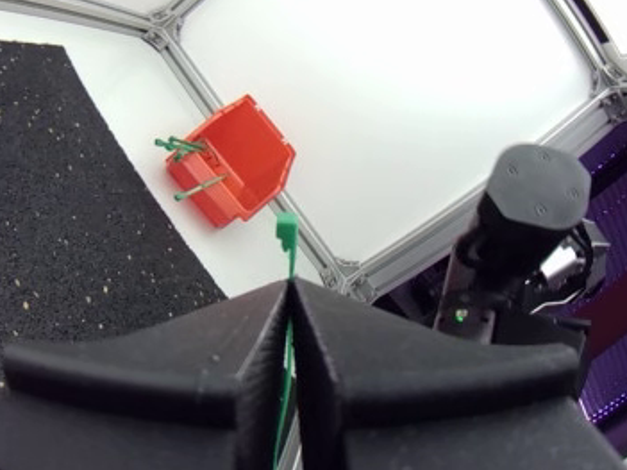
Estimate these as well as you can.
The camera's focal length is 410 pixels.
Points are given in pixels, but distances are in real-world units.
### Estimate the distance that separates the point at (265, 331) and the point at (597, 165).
119.9 in.

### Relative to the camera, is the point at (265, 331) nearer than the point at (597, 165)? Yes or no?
Yes.

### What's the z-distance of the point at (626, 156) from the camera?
84.2 in.

